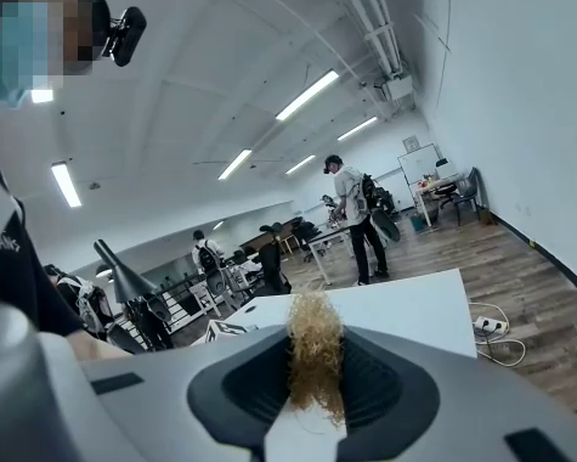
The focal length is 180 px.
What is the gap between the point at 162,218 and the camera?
14.837 ft

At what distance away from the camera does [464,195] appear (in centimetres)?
217.7

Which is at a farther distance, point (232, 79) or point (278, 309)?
point (232, 79)

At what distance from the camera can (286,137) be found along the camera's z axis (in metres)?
5.229

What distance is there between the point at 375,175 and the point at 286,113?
3.829 m

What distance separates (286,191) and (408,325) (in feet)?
22.734

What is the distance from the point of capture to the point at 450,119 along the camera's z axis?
2.146 meters

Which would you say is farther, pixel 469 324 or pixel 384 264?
pixel 384 264

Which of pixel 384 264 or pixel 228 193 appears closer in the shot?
pixel 384 264

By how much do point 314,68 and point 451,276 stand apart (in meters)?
4.161

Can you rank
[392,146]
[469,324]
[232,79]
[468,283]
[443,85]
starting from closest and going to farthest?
1. [469,324]
2. [468,283]
3. [443,85]
4. [232,79]
5. [392,146]

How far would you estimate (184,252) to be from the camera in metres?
5.106

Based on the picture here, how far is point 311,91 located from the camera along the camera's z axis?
255.8 centimetres

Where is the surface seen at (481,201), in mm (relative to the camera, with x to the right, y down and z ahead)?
(3274, -565, 2104)

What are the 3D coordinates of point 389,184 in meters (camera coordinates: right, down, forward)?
(3.258, -1.581, 5.350)

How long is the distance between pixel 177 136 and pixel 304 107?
2953 mm

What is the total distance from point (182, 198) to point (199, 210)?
0.583 meters

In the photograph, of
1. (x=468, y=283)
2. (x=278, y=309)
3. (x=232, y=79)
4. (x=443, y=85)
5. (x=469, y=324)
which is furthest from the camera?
(x=232, y=79)

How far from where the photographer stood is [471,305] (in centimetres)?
89.1

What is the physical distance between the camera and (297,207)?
6.724m

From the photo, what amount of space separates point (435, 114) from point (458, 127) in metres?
1.334

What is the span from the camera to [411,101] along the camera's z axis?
4.049 metres

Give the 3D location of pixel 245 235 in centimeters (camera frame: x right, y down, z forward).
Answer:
(-137.7, 13.3, 596.0)
